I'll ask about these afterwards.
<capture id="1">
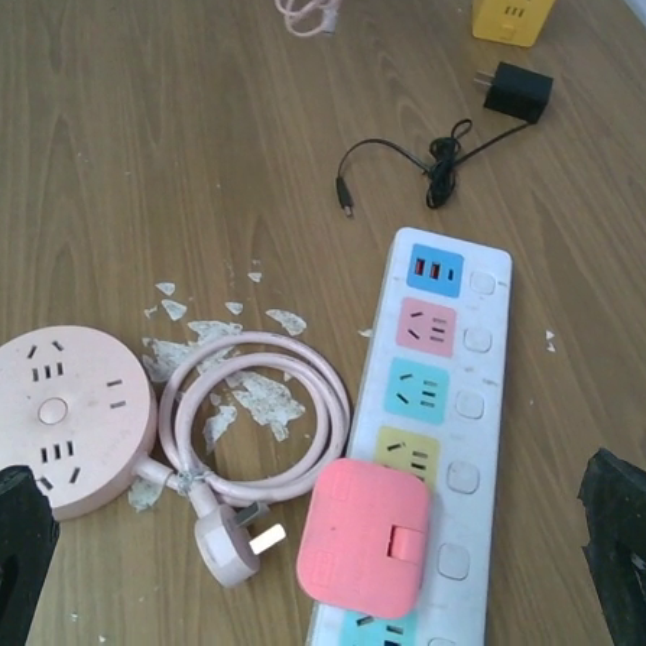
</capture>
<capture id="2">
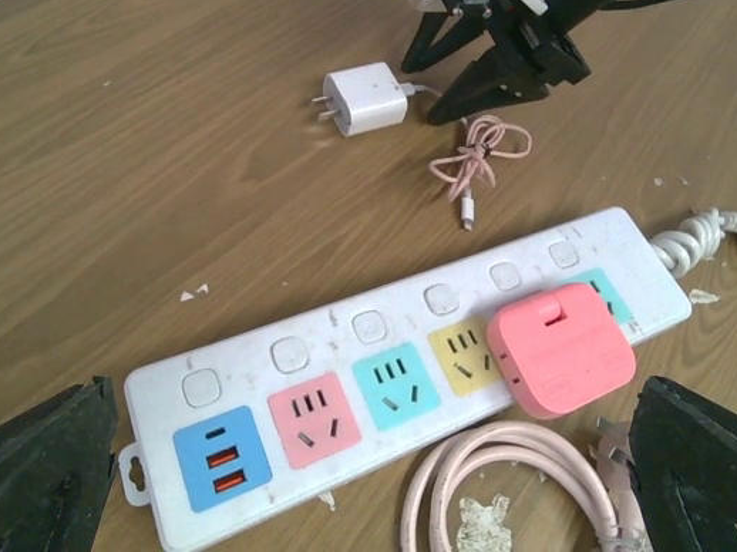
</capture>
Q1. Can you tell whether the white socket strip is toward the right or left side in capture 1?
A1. right

